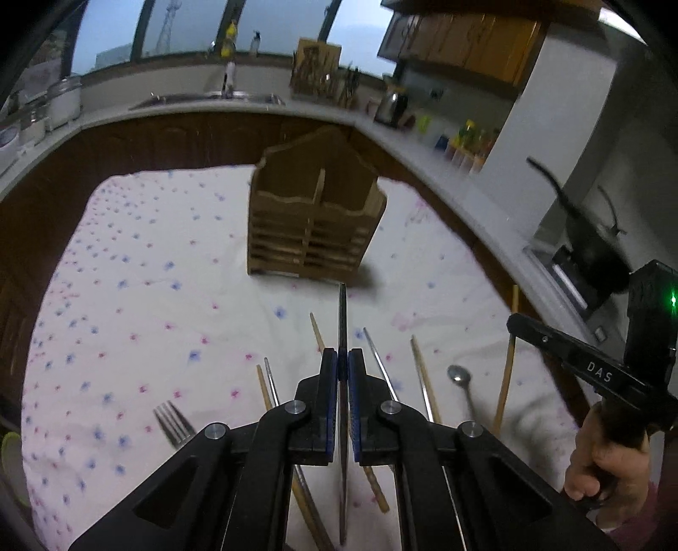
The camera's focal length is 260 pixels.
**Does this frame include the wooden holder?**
yes

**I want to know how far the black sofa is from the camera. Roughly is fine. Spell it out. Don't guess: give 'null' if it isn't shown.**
null

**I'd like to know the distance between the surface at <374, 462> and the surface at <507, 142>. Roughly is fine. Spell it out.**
forty-three inches

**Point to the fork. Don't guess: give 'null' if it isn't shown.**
<171, 424>

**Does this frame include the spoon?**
yes

